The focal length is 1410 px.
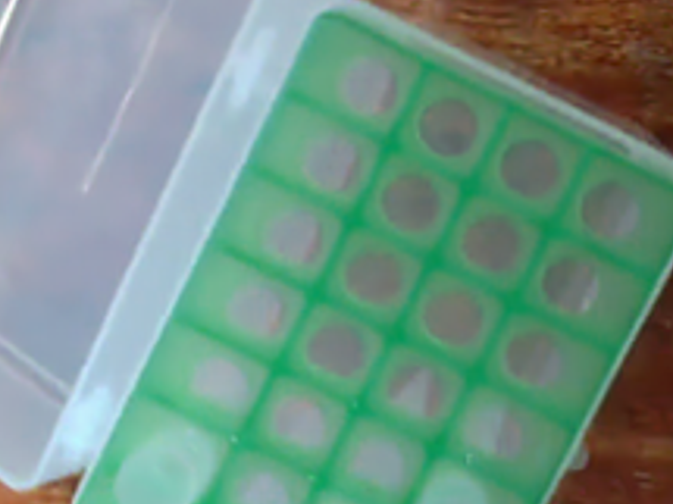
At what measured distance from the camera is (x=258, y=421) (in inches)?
11.31

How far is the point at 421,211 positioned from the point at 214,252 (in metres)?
0.04

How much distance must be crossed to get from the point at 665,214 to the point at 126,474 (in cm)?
11.8

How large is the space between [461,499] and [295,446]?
34 mm

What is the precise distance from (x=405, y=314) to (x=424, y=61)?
0.05m

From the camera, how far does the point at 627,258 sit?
0.27 metres

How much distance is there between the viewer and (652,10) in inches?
15.34

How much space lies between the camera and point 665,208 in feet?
0.88

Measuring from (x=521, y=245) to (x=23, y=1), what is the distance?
20.4cm

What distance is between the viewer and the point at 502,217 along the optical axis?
273 millimetres

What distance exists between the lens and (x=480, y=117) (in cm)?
27.1

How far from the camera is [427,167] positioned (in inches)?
10.80

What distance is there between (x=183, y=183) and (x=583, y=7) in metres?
0.16

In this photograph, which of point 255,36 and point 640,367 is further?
point 640,367

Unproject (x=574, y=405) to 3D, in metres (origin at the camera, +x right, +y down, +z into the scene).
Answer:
(0.047, 0.030, 0.276)

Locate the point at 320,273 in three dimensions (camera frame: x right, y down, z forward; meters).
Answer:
(-0.003, 0.004, 0.281)

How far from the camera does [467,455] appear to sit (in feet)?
0.92

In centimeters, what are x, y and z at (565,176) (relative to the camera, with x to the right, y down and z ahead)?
(4.4, -1.4, 27.0)

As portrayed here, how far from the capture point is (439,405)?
0.28 m

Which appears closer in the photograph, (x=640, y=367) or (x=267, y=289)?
(x=267, y=289)
